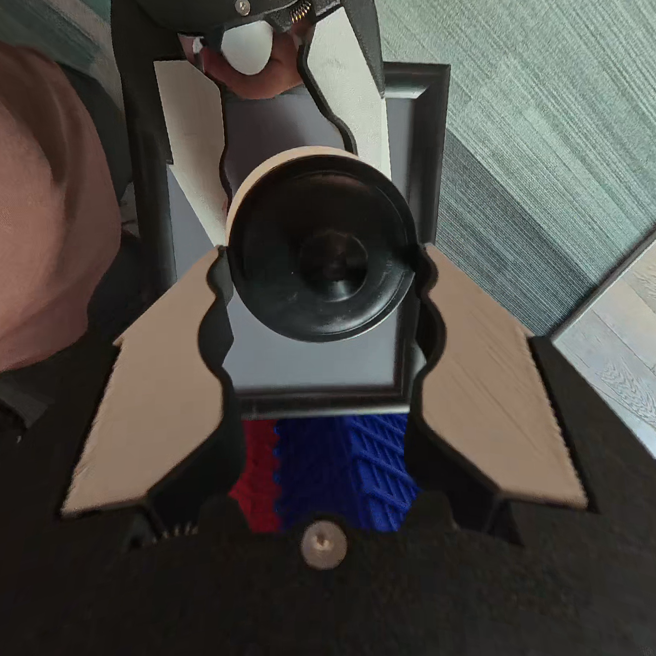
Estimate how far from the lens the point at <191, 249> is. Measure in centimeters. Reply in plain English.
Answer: In camera coordinates, the point at <191, 249> has a depth of 32.9 cm.
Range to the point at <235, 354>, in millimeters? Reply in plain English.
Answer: The range from the camera to the point at <235, 354> is 371 mm.
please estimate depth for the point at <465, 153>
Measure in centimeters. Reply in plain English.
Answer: The z-distance from the camera to the point at <465, 153> is 129.2 cm.
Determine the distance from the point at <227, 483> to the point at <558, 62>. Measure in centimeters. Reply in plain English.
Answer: distance from the point at <227, 483> to the point at <558, 62> is roughly 163.7 cm
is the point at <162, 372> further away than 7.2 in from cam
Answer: No
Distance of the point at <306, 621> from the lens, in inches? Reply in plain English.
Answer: The range from the camera to the point at <306, 621> is 1.9 in.
